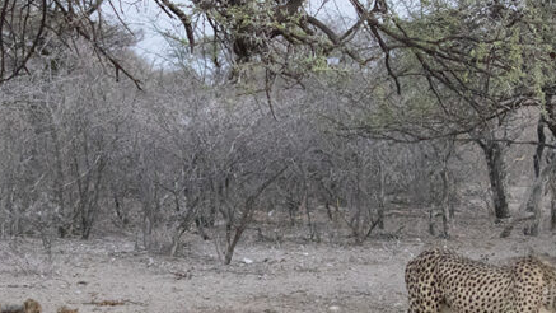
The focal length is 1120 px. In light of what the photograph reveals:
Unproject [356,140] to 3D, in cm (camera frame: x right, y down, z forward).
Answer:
(140, -28, 2012)

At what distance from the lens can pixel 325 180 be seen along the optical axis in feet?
69.0

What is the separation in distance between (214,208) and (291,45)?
11.3 metres

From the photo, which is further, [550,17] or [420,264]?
[550,17]

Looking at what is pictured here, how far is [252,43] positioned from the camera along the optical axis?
7.25 meters

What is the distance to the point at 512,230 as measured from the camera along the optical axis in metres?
22.7

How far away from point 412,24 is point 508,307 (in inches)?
99.0

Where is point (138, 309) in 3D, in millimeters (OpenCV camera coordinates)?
(-1566, 1717, 12388)

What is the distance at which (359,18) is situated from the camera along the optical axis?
7.21 m

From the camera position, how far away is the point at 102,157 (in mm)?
19519

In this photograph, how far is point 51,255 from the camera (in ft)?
54.9

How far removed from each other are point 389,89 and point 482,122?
5.26m

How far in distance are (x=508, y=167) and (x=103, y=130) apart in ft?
37.3

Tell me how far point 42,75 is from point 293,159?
4.44 metres

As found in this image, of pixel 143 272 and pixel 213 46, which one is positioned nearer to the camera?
pixel 213 46

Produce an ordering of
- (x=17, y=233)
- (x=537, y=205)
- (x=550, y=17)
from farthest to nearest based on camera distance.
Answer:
(x=537, y=205) > (x=17, y=233) > (x=550, y=17)

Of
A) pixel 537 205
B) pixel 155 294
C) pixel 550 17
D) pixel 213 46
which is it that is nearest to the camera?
pixel 213 46

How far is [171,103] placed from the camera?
1881 cm

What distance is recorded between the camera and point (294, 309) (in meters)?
12.6

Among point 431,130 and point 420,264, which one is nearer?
point 420,264

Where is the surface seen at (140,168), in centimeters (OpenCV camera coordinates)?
(-228, 20, 1844)

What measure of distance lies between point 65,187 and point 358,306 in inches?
324

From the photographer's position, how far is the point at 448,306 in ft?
28.0
